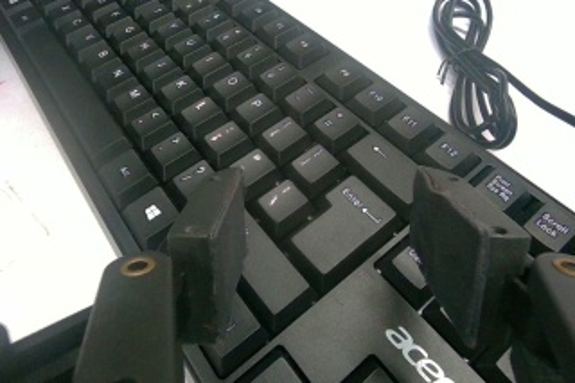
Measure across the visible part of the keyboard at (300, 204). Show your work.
Real size ≈ 12.9 cm
Edge pixels: (188, 366), (385, 83)
Size in pixels = √((385 − 188)² + (366 − 83)²) = 345 px
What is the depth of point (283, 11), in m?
0.207
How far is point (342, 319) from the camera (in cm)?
11.7
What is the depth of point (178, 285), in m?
0.071
